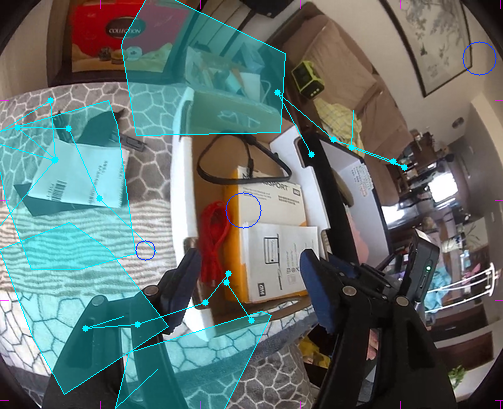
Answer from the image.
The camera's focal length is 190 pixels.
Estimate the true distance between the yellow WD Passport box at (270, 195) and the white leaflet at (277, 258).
73 millimetres.

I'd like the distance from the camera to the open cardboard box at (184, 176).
148 millimetres.

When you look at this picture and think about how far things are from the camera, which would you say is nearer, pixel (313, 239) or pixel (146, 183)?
Pixel (146, 183).

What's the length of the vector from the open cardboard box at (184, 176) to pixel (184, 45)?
824 millimetres.

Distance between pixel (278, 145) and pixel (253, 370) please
335 millimetres.

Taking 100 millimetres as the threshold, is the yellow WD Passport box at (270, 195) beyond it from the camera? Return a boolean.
True

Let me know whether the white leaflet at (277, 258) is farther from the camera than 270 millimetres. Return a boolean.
False

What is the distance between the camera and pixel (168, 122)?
229 millimetres.

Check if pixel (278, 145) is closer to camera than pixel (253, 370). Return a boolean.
False

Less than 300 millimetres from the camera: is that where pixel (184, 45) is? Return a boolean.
False

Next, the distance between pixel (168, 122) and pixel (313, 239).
243 millimetres.

